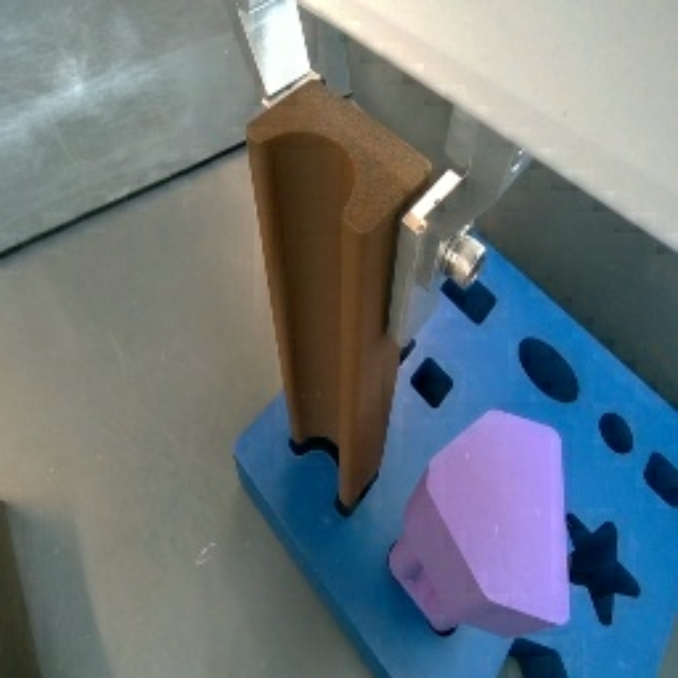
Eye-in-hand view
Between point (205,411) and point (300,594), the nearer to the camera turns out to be point (300,594).
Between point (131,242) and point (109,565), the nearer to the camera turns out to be point (109,565).
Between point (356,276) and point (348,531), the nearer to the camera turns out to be point (356,276).
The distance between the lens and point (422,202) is 10 cm.
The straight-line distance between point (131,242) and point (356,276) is 33 cm.
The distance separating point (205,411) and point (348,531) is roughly 14 cm.
